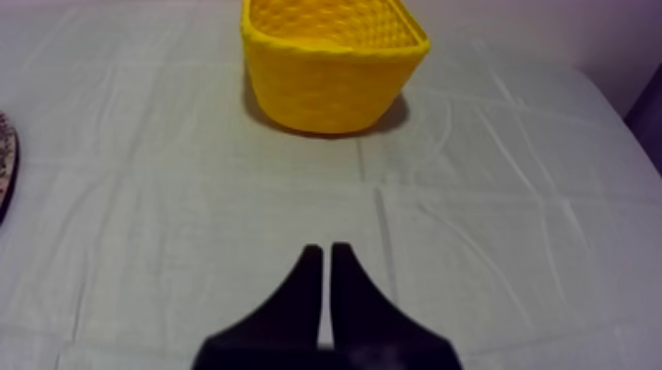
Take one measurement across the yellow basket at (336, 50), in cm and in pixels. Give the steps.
True size ≈ 14.8 cm
Opposite edges: (248, 66), (415, 66)
Size in pixels = 415 − 248 = 167 px
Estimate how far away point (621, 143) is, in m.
0.514
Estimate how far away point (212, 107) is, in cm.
37.1
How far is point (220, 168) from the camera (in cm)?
32.3
